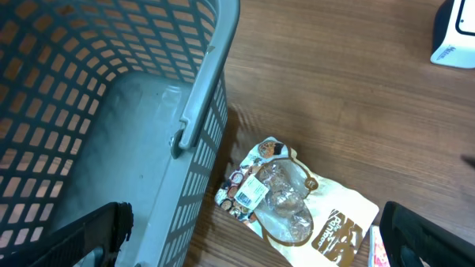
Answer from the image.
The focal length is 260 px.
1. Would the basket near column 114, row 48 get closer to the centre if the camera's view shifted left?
yes
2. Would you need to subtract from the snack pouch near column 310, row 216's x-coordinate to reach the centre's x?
yes
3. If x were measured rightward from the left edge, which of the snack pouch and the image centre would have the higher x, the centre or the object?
the object
